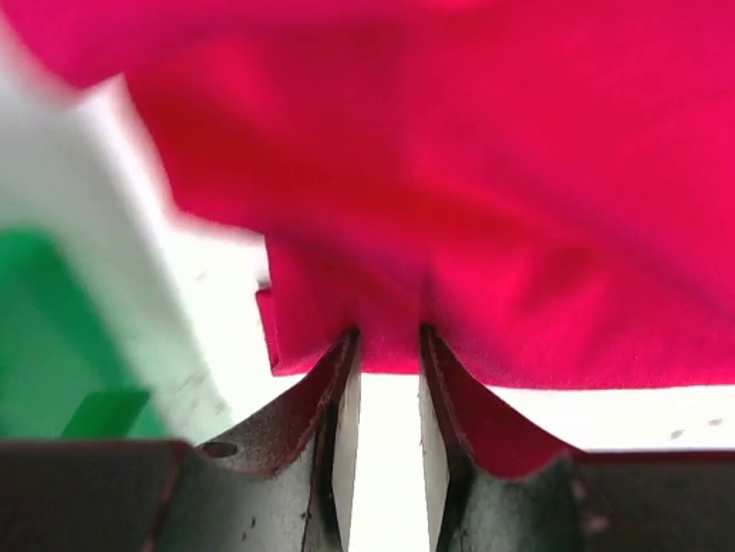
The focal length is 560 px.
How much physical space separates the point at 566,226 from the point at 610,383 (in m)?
0.055

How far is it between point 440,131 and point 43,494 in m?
0.104

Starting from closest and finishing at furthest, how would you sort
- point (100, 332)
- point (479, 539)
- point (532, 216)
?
point (479, 539)
point (532, 216)
point (100, 332)

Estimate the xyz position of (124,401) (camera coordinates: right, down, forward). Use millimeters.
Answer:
(-65, 34, 152)

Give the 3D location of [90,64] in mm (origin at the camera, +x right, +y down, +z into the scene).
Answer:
(-56, -43, 115)

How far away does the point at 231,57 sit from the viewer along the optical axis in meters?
0.115

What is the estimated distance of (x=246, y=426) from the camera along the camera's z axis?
0.279ft

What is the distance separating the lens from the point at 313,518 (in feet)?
0.273

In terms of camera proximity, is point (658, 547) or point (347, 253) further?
point (347, 253)

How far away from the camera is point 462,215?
0.131m

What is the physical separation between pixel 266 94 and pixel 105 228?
0.180ft

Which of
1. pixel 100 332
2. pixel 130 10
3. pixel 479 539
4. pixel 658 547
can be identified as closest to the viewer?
pixel 658 547

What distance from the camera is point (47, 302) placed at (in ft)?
0.445

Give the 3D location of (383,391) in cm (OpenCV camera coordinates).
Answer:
(0.5, 3.5, 16.9)

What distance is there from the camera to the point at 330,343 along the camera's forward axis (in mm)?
128

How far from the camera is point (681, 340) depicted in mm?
147

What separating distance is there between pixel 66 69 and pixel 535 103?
9.7 cm

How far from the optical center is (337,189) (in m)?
0.128

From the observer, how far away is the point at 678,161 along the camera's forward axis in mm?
119

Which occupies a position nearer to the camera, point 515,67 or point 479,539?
point 479,539

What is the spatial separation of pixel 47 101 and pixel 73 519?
0.115m

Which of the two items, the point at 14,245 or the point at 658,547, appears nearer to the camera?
the point at 658,547

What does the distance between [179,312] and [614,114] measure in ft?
0.393
